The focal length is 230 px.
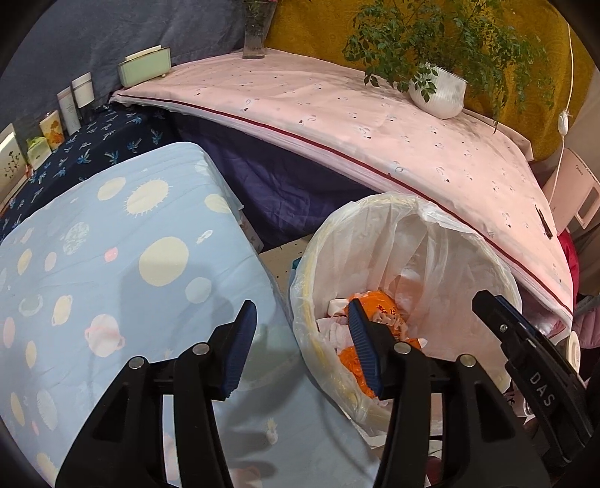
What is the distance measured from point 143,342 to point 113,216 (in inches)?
6.57

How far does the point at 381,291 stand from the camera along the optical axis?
0.367 meters

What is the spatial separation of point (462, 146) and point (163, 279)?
55.4 cm

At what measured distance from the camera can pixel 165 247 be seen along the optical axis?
0.643ft

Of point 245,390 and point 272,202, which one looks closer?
point 245,390

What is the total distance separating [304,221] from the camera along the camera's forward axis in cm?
65.1

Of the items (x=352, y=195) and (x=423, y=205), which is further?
(x=352, y=195)

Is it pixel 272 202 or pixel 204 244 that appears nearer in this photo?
pixel 204 244

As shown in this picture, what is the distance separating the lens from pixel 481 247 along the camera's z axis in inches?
8.53

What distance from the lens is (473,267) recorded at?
23.5 cm

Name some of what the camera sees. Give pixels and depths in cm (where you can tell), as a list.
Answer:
- clear plastic bag (379,210)
- potted plant (439,90): 39.5 cm
- orange plastic bag (379,306)

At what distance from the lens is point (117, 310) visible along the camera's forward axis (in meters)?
0.152

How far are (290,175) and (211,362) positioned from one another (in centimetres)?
52.8

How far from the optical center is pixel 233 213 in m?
0.254

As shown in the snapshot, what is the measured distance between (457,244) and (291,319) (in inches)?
8.81

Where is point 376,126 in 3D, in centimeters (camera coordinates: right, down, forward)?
(12.6, -19.6, 33.5)

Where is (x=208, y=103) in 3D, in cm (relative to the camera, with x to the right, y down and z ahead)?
(-16.7, -25.6, 33.9)

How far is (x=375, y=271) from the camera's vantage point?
13.17 inches
